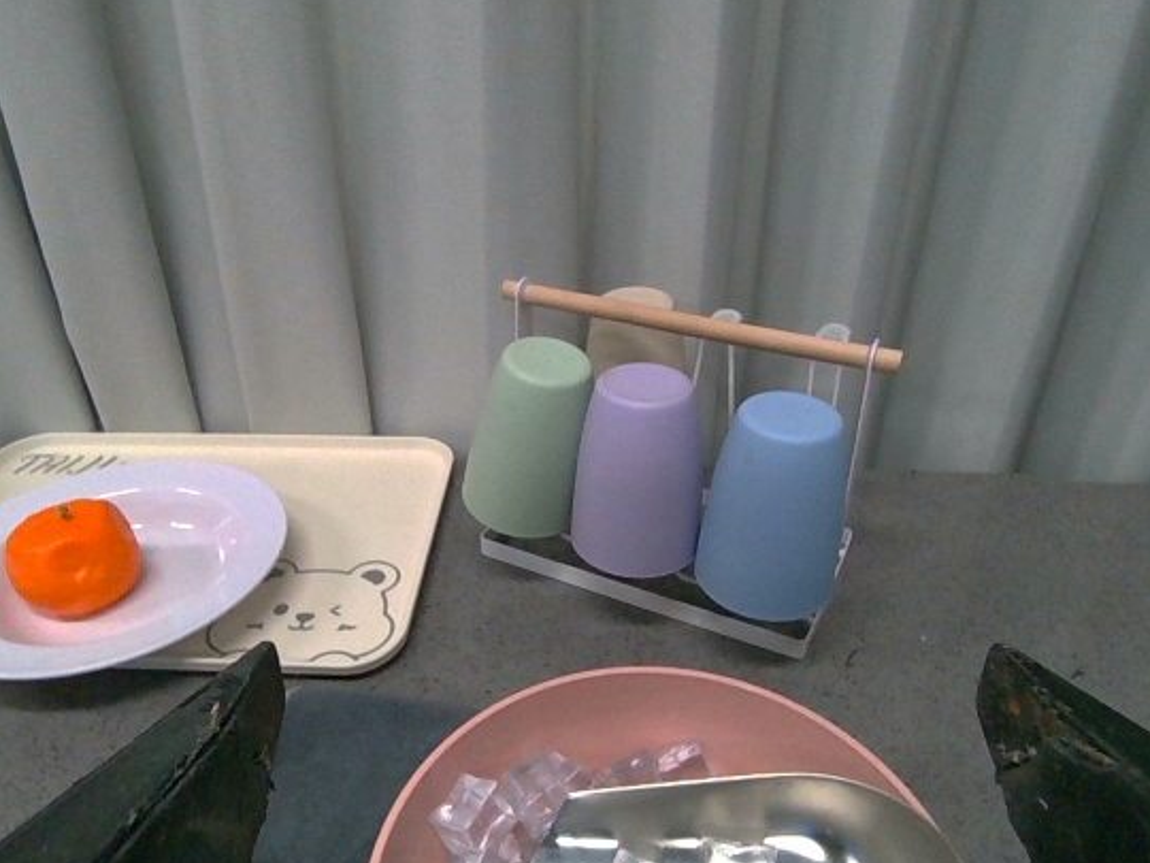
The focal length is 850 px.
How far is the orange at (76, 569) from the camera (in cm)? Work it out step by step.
Physical span: about 7.1 cm
Edge pixels: (51, 508), (95, 612)
Apparent span = sqrt((95 - 51)^2 + (612 - 508)^2) = 113 px
Distance from the camera = focal length * physical span / apparent span = 850 * 7.1 / 113 = 53.4 cm
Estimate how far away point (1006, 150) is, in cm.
59.1
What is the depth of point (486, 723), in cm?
33.7
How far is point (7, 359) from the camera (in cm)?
68.7
